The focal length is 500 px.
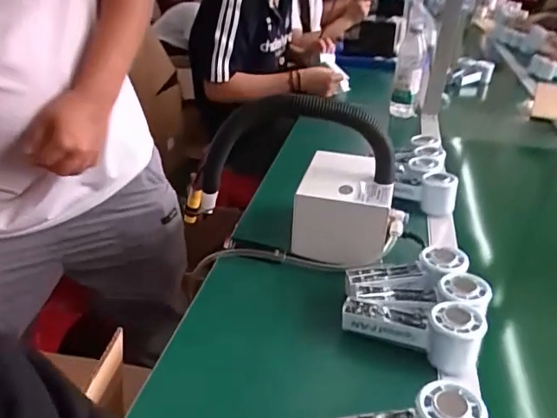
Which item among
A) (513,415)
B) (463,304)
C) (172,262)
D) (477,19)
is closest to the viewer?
(463,304)

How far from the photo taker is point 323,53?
58.37 inches

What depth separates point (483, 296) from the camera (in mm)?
568

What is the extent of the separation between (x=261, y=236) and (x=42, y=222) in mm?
377

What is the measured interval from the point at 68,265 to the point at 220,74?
71.5 cm

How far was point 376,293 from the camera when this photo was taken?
623 mm

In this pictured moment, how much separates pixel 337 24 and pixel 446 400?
1.66m

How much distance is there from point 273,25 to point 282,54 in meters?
0.17

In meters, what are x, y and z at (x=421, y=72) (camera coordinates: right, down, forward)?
(0.346, -0.329, 1.217)

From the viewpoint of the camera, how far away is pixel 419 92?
125.0 cm

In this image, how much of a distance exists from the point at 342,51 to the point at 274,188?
950 mm

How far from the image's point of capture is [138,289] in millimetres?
1020

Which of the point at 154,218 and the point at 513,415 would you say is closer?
the point at 154,218

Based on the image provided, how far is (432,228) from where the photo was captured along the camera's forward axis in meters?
0.86

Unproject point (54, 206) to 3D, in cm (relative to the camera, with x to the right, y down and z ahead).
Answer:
(-36.4, -0.4, 82.1)

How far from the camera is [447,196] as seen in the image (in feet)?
2.67

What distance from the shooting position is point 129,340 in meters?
1.06

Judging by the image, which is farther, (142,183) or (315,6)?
(315,6)

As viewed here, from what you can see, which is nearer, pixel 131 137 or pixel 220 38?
pixel 131 137

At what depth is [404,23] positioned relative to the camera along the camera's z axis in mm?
1628

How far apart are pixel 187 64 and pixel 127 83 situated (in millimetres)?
1904

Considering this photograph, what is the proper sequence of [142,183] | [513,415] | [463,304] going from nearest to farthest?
1. [463,304]
2. [142,183]
3. [513,415]

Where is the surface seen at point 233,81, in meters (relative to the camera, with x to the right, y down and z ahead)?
(-0.118, -0.338, 1.335)
